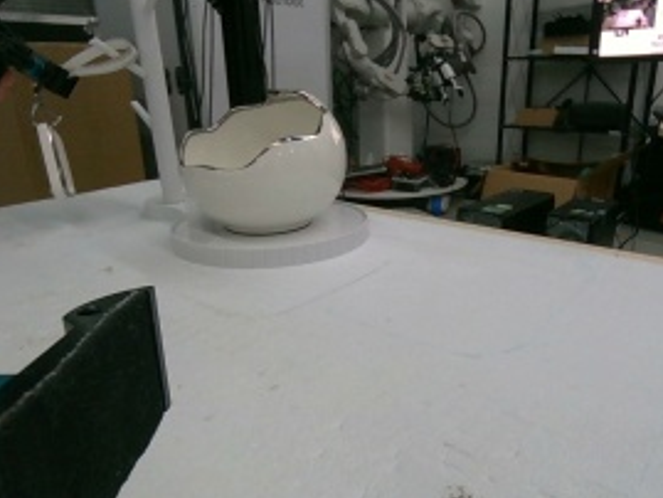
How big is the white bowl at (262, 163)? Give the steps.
Physical span ≈ 12.4 cm
Edges: (191, 195), (342, 141)
Span in pixels = √((342 − 191)² + (195 − 141)²) = 160 px
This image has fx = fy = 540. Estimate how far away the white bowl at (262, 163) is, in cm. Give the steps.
Distance from the camera = focal length × physical span / span in pixels = 540 × 12.4 / 160 = 41.9 cm
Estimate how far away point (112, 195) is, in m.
0.656
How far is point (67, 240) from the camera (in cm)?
48.3
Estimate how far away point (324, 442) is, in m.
0.207
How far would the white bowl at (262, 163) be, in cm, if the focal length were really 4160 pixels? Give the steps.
Distance from the camera = focal length × physical span / span in pixels = 4160 × 12.4 / 160 = 322.4 cm
